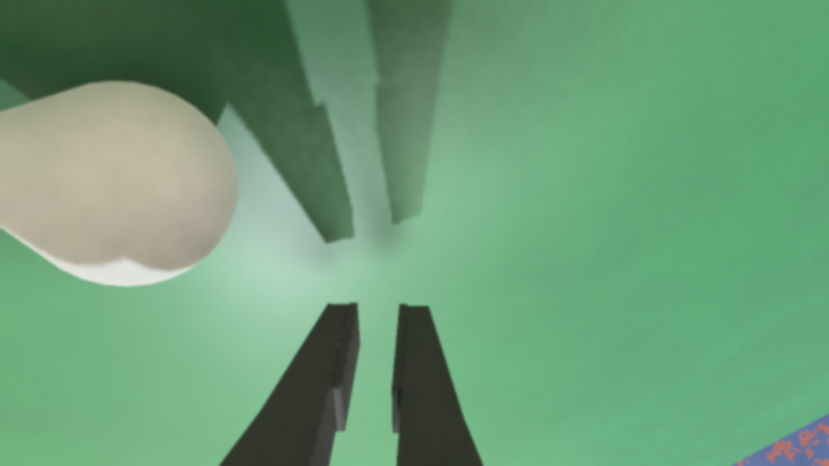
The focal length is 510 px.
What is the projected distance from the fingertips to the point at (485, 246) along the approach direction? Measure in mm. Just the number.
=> 25
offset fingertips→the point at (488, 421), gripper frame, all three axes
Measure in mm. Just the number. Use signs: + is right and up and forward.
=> 39, -107, 61
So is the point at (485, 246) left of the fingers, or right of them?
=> right
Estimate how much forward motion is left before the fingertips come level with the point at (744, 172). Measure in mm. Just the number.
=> 39
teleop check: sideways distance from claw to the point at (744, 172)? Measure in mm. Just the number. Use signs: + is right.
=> 96
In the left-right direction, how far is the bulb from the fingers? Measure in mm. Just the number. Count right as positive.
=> -30
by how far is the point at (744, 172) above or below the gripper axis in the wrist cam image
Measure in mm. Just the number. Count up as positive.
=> 23
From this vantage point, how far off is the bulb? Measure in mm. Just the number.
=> 66
